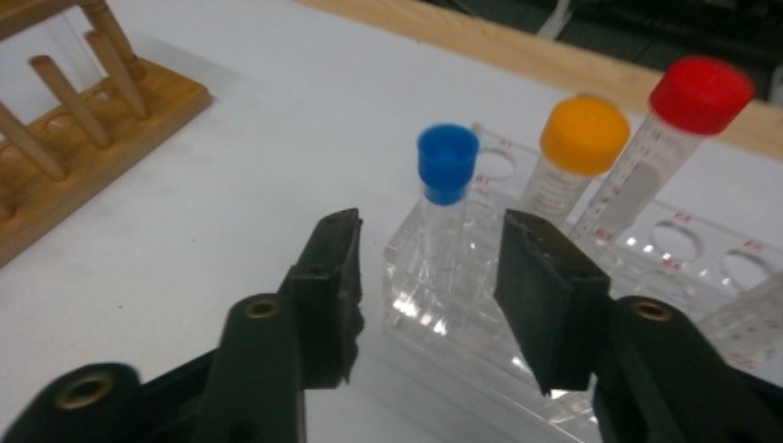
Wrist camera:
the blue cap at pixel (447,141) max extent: 0.9 in
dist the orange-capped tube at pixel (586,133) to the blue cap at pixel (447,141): 1.4 in
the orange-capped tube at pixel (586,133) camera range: 4.1 in
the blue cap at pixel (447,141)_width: 0.5 in
